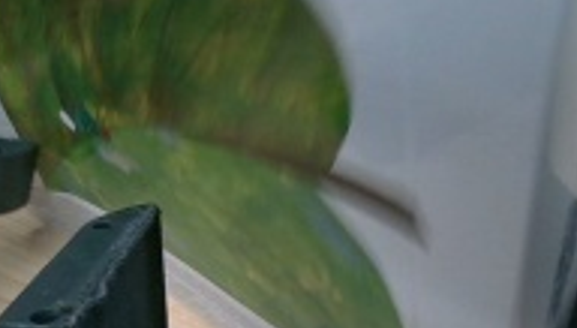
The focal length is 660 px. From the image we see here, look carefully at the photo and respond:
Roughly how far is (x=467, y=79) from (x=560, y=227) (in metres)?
0.02

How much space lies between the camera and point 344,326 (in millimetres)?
123

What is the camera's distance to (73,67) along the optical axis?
136 millimetres

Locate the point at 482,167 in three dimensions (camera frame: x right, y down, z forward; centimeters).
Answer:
(1.9, 0.0, 6.3)

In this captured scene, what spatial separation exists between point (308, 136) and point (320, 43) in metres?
0.01

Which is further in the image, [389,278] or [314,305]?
[314,305]

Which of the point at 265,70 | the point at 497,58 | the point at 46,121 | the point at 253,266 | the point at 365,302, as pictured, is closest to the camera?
the point at 497,58

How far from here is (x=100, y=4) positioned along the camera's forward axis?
0.10 metres

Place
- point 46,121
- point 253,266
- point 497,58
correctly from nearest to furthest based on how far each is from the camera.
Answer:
point 497,58, point 253,266, point 46,121

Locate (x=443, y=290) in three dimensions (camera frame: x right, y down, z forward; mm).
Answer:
(19, 15, 78)

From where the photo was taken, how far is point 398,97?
67 millimetres

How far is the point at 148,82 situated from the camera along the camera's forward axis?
0.339 ft

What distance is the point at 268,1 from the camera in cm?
7.3

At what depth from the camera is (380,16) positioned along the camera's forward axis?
63 mm

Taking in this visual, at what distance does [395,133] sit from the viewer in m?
0.07

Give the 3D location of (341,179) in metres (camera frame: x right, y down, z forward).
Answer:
(0.007, 0.002, 0.081)

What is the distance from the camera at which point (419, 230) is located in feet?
0.25

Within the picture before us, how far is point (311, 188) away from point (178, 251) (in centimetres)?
8.6

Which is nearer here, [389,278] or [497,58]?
[497,58]

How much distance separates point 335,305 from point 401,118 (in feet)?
0.20

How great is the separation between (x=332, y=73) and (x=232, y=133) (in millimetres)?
26

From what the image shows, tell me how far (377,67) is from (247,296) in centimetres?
9.4

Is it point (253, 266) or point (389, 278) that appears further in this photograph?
point (253, 266)
